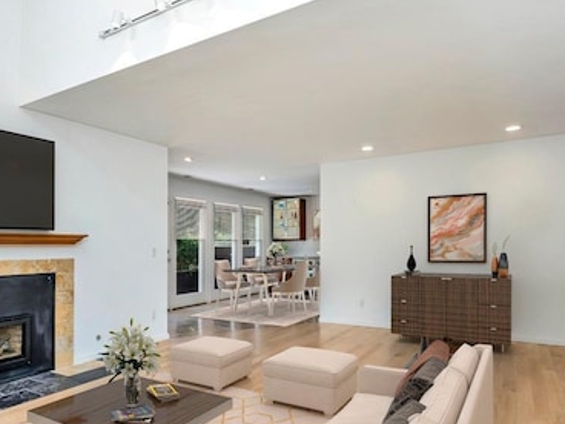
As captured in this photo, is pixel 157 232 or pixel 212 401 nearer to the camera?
pixel 212 401

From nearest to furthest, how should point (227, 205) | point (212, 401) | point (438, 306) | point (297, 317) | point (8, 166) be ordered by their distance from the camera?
point (212, 401), point (8, 166), point (438, 306), point (297, 317), point (227, 205)

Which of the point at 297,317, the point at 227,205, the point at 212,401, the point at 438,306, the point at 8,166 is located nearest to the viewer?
the point at 212,401

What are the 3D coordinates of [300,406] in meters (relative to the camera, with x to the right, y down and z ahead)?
(0.14, 1.51, 2.95)

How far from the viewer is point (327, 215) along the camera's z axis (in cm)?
646

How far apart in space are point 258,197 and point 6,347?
7172mm

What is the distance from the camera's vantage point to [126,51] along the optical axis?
312cm

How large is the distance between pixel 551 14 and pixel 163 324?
199 inches

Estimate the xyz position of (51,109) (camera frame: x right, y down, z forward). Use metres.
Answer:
(-2.26, -0.97, 4.06)

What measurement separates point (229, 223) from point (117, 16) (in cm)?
662

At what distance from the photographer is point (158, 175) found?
540cm

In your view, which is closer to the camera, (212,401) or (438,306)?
(212,401)

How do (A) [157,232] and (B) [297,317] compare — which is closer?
(A) [157,232]

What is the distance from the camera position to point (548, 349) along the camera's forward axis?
14.8 feet

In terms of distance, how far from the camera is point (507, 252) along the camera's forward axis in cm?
508

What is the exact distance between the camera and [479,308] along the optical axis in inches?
179

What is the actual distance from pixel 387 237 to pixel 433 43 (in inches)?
141

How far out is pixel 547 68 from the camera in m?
3.06

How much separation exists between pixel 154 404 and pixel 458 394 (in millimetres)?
1648

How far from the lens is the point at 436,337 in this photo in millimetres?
4724

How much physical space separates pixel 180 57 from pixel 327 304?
4486 millimetres

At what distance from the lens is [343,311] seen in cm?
618

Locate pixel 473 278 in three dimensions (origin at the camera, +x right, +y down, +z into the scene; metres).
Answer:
(2.28, 0.81, 4.64)
